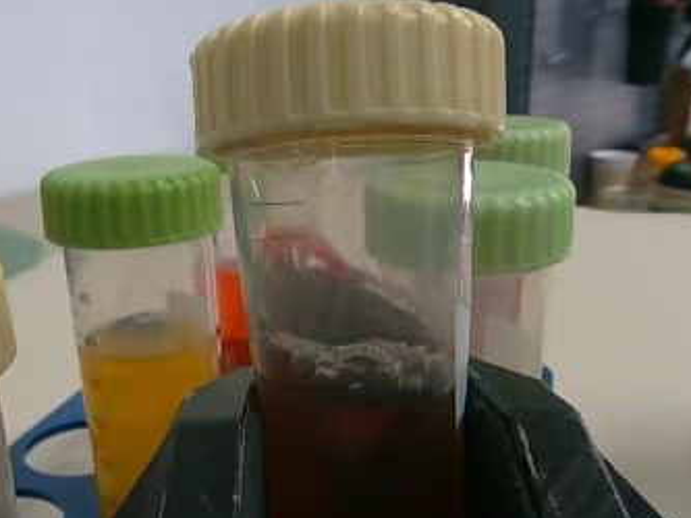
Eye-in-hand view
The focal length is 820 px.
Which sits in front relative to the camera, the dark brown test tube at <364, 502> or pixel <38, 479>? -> The dark brown test tube at <364, 502>.
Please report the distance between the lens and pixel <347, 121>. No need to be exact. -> 75 mm.
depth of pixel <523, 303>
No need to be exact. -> 133 mm.
